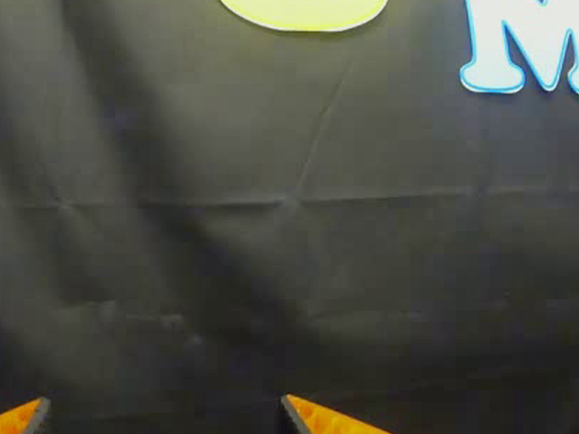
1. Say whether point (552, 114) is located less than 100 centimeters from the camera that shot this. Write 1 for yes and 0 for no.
1
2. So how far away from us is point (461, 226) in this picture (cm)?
71.1 centimeters
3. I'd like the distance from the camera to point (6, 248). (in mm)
546 millimeters
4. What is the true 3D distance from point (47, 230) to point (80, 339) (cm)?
19.4 centimeters
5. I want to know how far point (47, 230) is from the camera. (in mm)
568 millimeters
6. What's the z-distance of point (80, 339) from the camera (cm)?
60.7 centimeters
